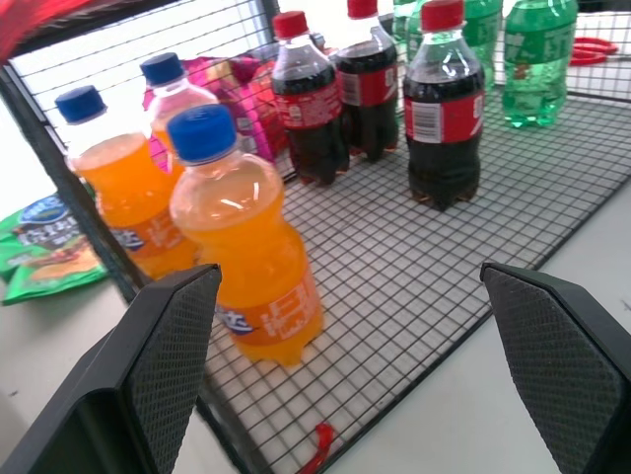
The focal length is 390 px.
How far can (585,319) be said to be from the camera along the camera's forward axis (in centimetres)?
6.8

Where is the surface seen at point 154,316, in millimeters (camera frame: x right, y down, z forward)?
(-29, 14, 70)

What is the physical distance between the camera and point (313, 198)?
1.265ft

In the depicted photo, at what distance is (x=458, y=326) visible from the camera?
0.783 feet

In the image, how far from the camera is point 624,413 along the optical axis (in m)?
0.058

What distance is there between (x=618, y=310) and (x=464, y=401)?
0.111 meters

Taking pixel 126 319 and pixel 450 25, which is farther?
pixel 450 25

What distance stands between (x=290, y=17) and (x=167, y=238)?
204mm

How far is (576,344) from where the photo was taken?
0.067m

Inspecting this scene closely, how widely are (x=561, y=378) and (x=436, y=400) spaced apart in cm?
15.0

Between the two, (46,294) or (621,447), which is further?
(46,294)

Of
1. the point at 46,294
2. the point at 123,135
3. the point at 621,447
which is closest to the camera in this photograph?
the point at 621,447

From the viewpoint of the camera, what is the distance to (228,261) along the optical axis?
0.626ft

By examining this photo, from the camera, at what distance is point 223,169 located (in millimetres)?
176

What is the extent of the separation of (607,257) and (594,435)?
0.245 m

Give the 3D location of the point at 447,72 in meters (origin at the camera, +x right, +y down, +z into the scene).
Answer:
(0.093, -0.118, 0.269)

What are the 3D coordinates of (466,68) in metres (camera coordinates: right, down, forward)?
(0.108, -0.121, 0.269)

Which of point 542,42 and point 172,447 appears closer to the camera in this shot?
point 172,447

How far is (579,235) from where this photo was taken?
0.277 m

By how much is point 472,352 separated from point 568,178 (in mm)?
203

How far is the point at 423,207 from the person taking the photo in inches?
13.41

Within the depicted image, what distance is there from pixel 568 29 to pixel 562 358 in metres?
0.387

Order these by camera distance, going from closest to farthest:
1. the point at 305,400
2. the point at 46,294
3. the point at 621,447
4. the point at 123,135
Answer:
the point at 621,447
the point at 305,400
the point at 123,135
the point at 46,294
